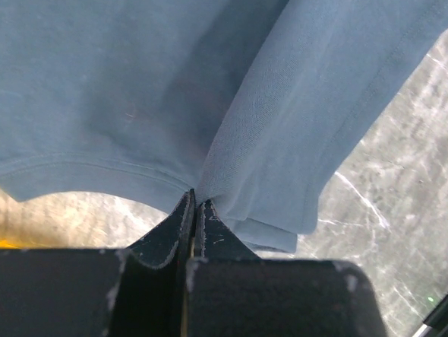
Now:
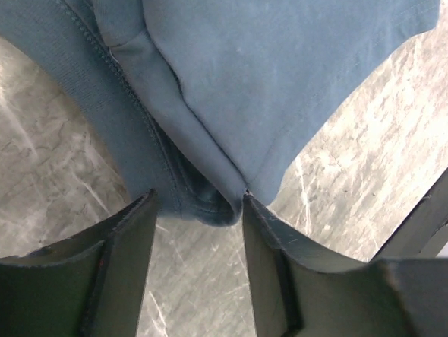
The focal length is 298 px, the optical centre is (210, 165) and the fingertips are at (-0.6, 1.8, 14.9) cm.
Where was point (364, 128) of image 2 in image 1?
[418, 123]
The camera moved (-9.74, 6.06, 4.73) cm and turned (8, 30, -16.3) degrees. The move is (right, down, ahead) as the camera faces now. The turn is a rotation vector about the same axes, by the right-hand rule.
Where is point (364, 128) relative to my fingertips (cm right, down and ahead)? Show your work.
Same point in image 1: (418, 123)
Lens distortion: small
With the camera's turn undone = (418, 123) rotated by (-8, -30, 16.3) degrees = (234, 198)
Parallax in x = 234 - 364 = -130 px
Pixels from centre = 234 - 210 = 24 px
Depth = (focal length · move right - pixels from centre · move ahead) / parallax = (298 · (-9.74) - 24 · 4.73) / (-130) = (-2902.52 - 113.52) / (-130) = -3016.04 / (-130) = 23.2 cm
Right of the camera = (x - centre x) · depth / focal length = (364 - 210) · 23.2 / 298 = 12.0 cm
Down from the camera = (y - centre y) · depth / focal length = (128 - 165) · 23.2 / 298 = -2.9 cm
From the fingertips = (right, down, depth) - fingertips = (12.0, -2.9, 23.2) - (-0.6, 1.8, 14.9) = (12.6, -4.7, 8.3) cm
Between the fingers? no
